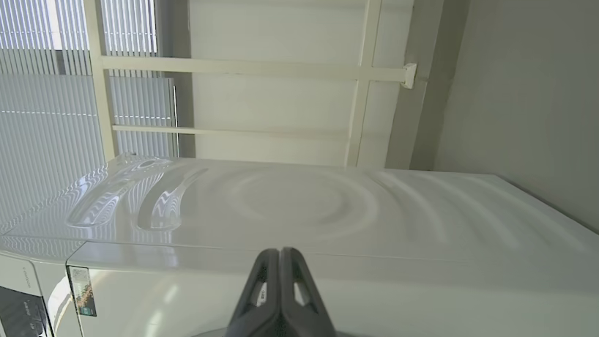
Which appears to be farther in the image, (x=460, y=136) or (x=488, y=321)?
(x=460, y=136)

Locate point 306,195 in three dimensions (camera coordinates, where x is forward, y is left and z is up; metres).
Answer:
(0.524, -0.010, -0.041)

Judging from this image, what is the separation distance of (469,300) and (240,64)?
829 mm

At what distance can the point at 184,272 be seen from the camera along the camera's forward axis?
0.333 metres

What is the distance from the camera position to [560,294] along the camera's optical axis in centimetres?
33.7

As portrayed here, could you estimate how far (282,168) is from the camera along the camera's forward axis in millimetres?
630

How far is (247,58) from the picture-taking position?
1045 mm

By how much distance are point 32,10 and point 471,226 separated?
130.4 centimetres

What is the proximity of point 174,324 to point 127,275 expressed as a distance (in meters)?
0.071

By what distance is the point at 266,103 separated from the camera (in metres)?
1.085

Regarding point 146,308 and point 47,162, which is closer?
point 146,308

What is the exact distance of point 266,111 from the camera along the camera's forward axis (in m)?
1.092

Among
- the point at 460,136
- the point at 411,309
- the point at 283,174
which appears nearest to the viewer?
the point at 411,309

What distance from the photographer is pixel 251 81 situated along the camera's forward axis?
1063mm

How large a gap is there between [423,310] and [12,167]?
143.9 centimetres

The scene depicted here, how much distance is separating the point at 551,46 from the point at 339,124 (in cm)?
55.8

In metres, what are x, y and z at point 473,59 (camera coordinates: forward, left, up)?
(0.915, -0.411, 0.256)

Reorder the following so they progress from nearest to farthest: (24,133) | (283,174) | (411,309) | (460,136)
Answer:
(411,309)
(283,174)
(460,136)
(24,133)

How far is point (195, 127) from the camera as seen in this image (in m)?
1.104

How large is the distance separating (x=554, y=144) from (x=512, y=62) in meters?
0.217

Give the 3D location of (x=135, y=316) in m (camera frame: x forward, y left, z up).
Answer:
(0.345, 0.168, -0.153)

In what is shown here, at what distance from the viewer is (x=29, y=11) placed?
3.447ft
